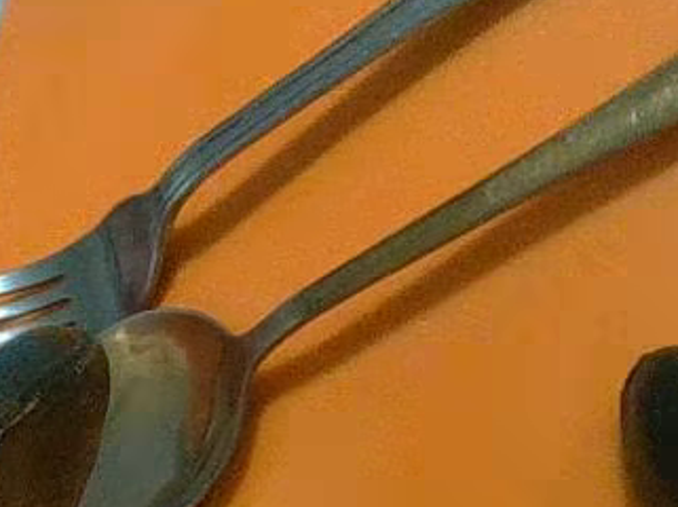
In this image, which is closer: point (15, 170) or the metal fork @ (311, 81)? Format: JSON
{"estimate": "metal fork @ (311, 81)"}
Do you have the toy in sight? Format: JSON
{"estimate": false}
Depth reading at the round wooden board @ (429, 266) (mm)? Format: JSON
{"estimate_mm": null}
